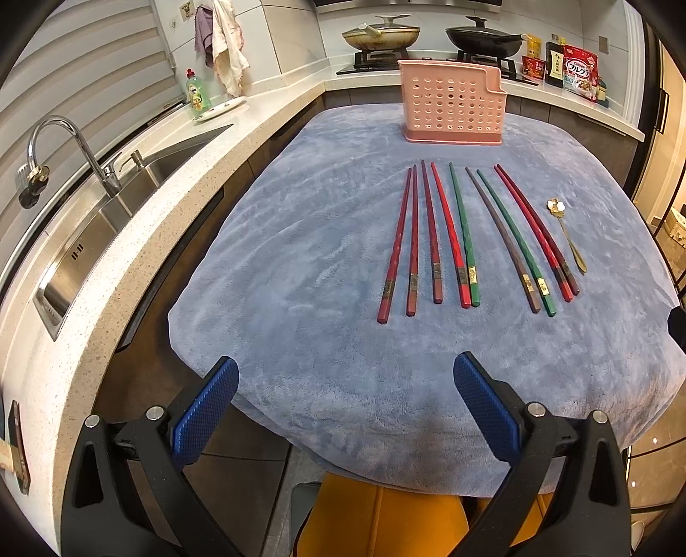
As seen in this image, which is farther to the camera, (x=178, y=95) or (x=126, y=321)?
(x=178, y=95)

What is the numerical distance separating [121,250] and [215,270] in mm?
153

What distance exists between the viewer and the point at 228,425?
43.0 centimetres

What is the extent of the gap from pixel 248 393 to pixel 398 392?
122 millimetres

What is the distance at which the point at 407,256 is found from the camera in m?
0.25

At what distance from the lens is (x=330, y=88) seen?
72.1 centimetres

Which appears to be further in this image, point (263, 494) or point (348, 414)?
point (263, 494)

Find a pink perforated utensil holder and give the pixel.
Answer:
(450, 103)

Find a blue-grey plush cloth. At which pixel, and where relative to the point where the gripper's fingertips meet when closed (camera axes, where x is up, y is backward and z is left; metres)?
(300, 266), offset (0.047, -0.136, 0.044)

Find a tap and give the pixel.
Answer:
(90, 158)

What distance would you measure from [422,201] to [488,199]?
91 millimetres

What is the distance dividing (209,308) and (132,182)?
64.6 centimetres

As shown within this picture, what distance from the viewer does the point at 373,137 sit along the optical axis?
435 mm

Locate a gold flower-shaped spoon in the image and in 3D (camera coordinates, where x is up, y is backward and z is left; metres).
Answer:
(566, 234), at (0.054, -0.237, -0.275)

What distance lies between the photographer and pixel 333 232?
0.29 m

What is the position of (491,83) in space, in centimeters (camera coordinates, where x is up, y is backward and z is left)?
(35.2, -32.2, -26.5)

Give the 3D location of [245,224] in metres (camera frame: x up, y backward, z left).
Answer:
(0.070, -0.325, 0.130)

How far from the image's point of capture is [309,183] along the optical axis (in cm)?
36.0

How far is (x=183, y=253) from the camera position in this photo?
0.32 metres

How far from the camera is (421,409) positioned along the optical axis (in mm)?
166

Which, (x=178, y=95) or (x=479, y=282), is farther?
(x=178, y=95)

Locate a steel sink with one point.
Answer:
(94, 223)
